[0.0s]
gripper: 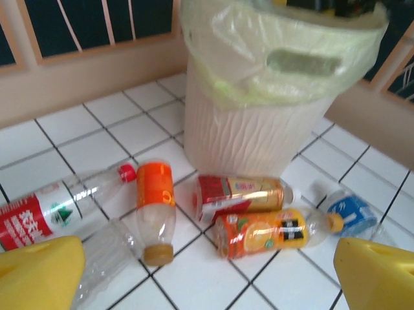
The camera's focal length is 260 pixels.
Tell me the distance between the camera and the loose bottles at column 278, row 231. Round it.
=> Approx. 14 inches
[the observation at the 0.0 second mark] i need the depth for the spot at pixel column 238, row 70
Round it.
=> Approx. 11 inches
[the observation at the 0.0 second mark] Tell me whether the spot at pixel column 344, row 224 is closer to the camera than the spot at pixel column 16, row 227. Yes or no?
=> No
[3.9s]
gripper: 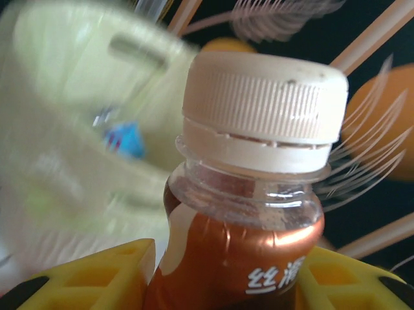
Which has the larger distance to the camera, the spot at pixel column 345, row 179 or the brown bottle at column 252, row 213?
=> The spot at pixel column 345, row 179
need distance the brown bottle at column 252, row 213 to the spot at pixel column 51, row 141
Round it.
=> Approx. 6 inches
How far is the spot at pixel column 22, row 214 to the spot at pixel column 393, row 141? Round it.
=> Approx. 24 inches
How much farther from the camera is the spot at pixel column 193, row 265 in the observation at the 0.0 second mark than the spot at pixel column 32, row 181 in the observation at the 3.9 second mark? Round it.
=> 7 inches
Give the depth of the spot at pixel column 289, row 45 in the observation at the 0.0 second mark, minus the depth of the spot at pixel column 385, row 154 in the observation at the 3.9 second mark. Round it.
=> -10 inches
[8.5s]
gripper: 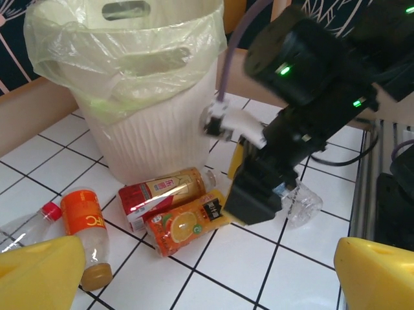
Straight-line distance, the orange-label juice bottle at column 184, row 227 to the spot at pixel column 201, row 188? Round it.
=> Approx. 3 inches
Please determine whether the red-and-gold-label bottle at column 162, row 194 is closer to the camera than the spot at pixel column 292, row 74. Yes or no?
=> No
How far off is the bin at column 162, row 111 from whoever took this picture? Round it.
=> Approx. 14 inches
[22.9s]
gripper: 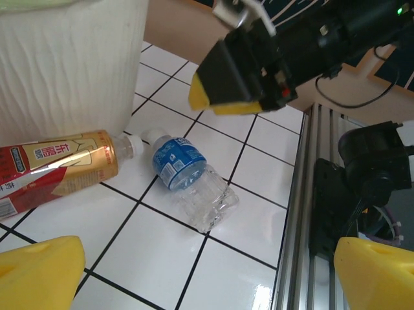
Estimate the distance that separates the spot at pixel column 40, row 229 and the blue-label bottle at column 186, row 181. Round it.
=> Approx. 7 inches
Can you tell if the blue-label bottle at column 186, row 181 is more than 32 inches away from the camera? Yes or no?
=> No
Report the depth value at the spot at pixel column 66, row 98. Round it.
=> Approx. 11 inches
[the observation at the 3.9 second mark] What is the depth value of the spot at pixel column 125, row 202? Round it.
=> Approx. 8 inches
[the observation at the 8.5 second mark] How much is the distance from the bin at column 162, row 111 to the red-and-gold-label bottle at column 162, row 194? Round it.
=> Approx. 5 inches
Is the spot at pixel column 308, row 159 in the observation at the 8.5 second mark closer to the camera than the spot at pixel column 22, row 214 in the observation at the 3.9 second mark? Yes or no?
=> No
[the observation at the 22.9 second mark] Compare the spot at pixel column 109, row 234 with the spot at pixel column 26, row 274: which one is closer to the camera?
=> The spot at pixel column 26, row 274
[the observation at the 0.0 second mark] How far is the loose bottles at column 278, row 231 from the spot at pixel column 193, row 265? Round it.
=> Approx. 5 inches
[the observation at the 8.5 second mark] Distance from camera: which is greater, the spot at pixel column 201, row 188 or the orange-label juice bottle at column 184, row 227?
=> The spot at pixel column 201, row 188
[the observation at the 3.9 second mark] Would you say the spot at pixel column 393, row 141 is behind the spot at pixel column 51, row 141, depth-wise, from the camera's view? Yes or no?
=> Yes
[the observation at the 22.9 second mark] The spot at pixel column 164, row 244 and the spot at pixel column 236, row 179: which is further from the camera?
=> The spot at pixel column 236, row 179
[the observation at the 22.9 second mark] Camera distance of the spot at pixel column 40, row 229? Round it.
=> Approx. 11 inches
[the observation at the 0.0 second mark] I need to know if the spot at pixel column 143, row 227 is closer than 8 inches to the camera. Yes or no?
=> No
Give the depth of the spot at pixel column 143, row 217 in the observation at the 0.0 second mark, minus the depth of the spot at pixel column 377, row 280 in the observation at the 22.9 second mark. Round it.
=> 11 inches
